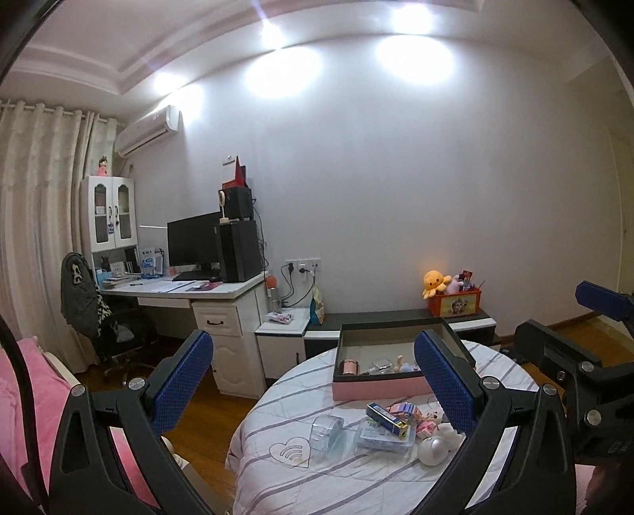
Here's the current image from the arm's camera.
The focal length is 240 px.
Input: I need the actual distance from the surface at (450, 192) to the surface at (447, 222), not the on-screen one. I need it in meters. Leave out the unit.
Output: 0.20
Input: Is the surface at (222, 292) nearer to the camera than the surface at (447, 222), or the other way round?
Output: surface at (222, 292)
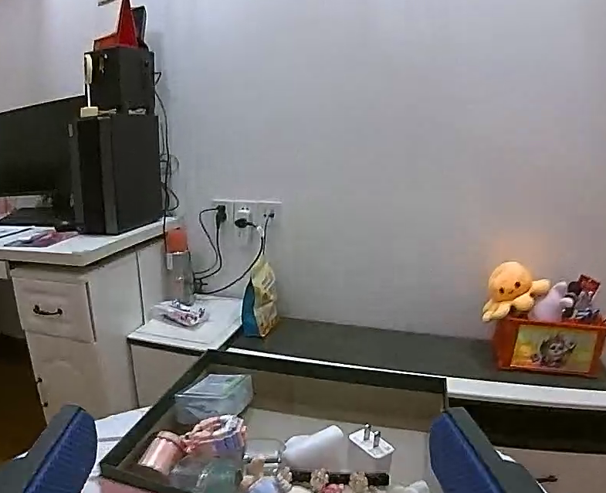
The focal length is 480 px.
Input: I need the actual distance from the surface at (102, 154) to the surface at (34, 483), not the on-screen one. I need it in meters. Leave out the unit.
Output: 1.36
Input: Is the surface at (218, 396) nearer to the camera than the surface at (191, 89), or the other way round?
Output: surface at (218, 396)
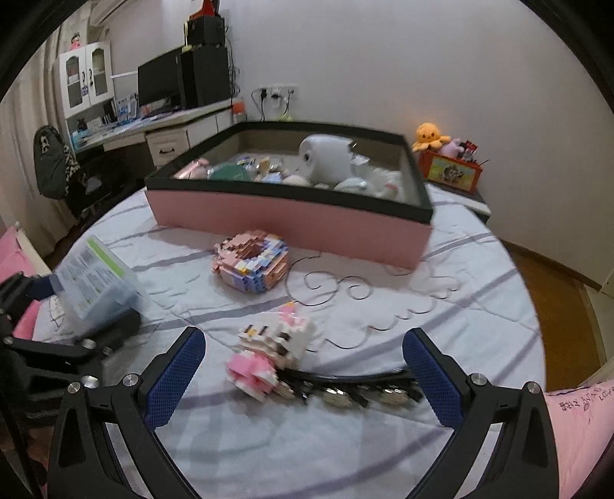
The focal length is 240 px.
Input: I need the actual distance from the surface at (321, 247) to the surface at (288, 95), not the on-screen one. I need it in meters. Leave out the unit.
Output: 1.31
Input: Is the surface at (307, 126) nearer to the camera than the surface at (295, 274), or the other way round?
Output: surface at (295, 274)
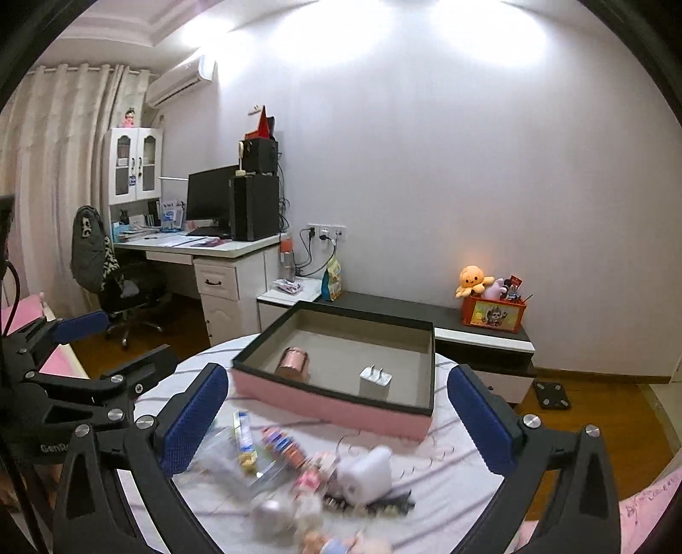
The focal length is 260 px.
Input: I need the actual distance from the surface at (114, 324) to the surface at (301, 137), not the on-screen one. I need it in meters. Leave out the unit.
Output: 2.01
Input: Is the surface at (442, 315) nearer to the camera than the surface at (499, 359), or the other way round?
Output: surface at (499, 359)
